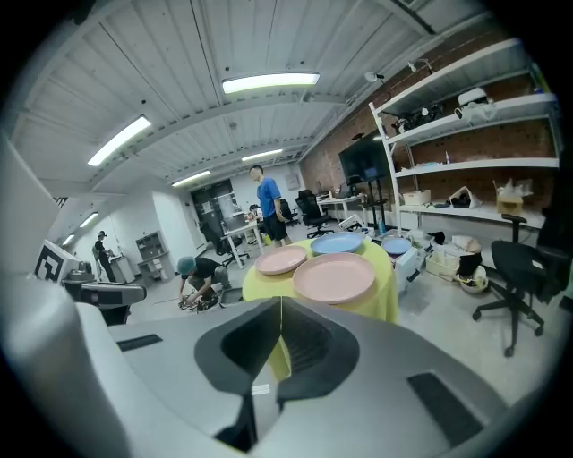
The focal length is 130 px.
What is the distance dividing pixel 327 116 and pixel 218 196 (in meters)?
4.63

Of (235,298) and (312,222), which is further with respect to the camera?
(312,222)

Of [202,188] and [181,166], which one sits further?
[202,188]

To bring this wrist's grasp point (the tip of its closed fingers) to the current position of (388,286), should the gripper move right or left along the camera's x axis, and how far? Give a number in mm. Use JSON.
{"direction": "right", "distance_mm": 305}

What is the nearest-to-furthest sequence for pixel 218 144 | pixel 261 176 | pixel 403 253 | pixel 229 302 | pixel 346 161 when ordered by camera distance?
pixel 403 253
pixel 229 302
pixel 261 176
pixel 346 161
pixel 218 144

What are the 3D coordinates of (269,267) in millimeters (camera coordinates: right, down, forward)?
(-65, 166, 602)

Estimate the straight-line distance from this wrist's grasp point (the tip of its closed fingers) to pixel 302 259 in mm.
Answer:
431

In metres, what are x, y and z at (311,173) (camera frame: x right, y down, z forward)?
(1.068, -2.222, 4.927)

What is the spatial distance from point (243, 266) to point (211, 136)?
2953mm

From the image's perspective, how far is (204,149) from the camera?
289.9 cm

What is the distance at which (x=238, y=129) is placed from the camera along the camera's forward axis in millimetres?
2559

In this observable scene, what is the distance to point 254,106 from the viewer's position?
1.73 meters

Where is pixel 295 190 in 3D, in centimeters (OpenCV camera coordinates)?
(52.7, -171.6, 556.5)

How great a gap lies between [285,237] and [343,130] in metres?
2.84

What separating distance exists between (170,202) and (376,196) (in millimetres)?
5579

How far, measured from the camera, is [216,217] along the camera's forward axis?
16.990ft

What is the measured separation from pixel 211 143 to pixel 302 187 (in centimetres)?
380.9

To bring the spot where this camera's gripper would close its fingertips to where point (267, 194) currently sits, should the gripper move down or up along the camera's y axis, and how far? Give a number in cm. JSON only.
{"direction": "up", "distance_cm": 57.7}

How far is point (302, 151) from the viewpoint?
15.916ft

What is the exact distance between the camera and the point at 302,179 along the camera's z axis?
551.5 centimetres

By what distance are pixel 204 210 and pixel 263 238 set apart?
3.17m

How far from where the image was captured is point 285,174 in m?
5.43

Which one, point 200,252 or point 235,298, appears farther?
point 200,252

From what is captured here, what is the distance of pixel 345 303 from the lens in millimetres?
290

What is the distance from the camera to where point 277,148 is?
12.271 feet

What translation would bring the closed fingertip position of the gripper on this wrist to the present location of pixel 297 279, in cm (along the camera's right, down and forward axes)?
(5.4, 10.8, 32.3)

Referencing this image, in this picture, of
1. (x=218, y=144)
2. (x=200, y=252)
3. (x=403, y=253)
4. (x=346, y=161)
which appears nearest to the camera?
(x=403, y=253)
